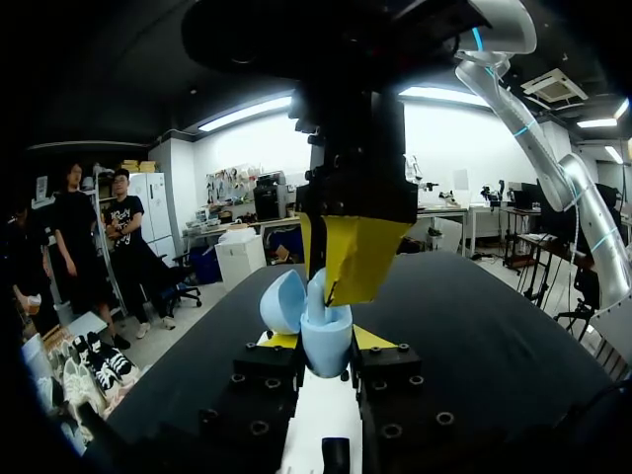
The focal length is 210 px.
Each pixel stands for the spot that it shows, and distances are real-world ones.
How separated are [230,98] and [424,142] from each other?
3.092 m

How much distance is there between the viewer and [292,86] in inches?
90.79

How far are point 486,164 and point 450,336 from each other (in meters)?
3.640

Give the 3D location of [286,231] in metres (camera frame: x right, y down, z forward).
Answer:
(-0.586, -0.231, 2.763)

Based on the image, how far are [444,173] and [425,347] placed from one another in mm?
3163

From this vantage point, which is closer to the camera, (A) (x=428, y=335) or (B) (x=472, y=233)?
(A) (x=428, y=335)

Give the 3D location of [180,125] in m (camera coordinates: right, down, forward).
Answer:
(-2.670, -2.185, 2.494)

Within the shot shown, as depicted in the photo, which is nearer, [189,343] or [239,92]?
[189,343]

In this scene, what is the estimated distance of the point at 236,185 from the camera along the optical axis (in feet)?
10.305

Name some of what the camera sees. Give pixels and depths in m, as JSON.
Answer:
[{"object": "light blue earbud case", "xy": [326, 358], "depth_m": 0.089}, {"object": "small pale blue earbud", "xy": [316, 290], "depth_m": 0.087}, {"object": "lid", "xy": [281, 301], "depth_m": 0.093}]

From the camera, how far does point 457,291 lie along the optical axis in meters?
0.378

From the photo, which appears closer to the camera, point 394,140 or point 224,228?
point 394,140

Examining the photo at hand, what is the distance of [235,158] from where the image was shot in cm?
306.2

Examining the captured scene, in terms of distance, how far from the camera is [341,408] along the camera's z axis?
170 mm

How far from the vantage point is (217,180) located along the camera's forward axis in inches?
124.16

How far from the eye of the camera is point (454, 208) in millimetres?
2027

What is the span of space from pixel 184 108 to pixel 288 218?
114.85 inches

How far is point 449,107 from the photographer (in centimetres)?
243.2
